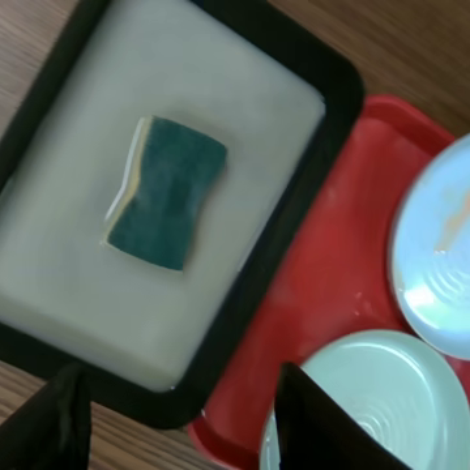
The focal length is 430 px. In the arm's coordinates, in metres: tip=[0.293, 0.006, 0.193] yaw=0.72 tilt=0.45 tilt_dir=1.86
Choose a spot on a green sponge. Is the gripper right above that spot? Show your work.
Green sponge: at (175, 165)
Going straight down, the gripper lands at: (124, 269)
Offset right in the picture ≈ 0.030 m
Offset up in the picture ≈ 0.069 m
Picture right, in the arm's axes = (cos(yaw), sin(yaw)) = (cos(0.72), sin(0.72)) = (0.752, 0.659)
Picture up, in the arm's axes = (-sin(yaw), cos(yaw)) = (-0.659, 0.752)
Move = offset right · picture right + offset up · picture up = 0.030 · (0.752, 0.659) + 0.069 · (-0.659, 0.752) = (-0.023, 0.072) m
Goal = tip + move = (0.293, 0.006) + (-0.023, 0.072) = (0.270, 0.078) m
Length of the move = √((-0.023)² + 0.072²) = 0.076 m
Lined up (within 0.02 m)? 0.076 ≥ 0.02, so no
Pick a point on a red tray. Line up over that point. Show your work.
Red tray: at (329, 299)
Going straight down, the gripper lands at: (124, 269)
Offset right in the picture ≈ 0.157 m
Offset up in the picture ≈ -0.026 m
Picture right, in the arm's axes = (cos(yaw), sin(yaw)) = (cos(0.72), sin(0.72)) = (0.752, 0.659)
Picture up, in the arm's axes = (-sin(yaw), cos(yaw)) = (-0.659, 0.752)
Move = offset right · picture right + offset up · picture up = 0.157 · (0.752, 0.659) + (-0.026) · (-0.659, 0.752) = (0.135, 0.084) m
Goal = tip + move = (0.293, 0.006) + (0.135, 0.084) = (0.428, 0.090) m
Length of the move = √(0.135² + 0.084²) = 0.159 m
Lined up before the move (within 0.02 m)? 0.159 ≥ 0.02, so no
